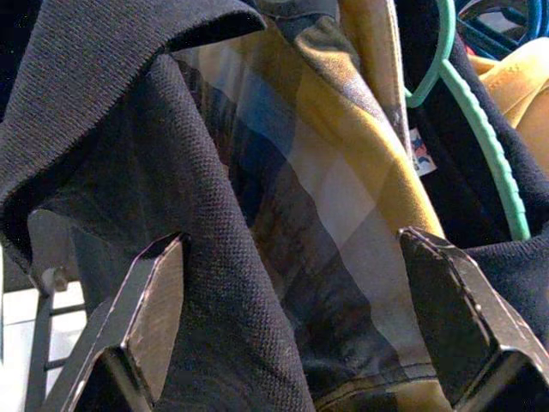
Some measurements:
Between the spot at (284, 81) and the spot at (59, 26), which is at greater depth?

The spot at (284, 81).

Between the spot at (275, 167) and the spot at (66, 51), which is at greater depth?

The spot at (275, 167).

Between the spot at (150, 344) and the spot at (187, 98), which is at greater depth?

The spot at (187, 98).

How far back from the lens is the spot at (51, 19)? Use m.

0.093 metres.

